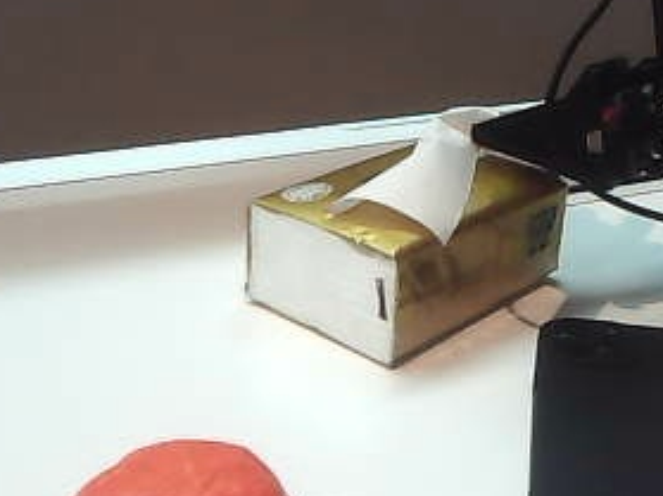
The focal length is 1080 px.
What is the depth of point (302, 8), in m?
0.701
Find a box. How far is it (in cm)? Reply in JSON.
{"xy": [362, 271], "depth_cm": 48.0}
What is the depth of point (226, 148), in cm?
75.6
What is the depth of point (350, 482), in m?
0.411
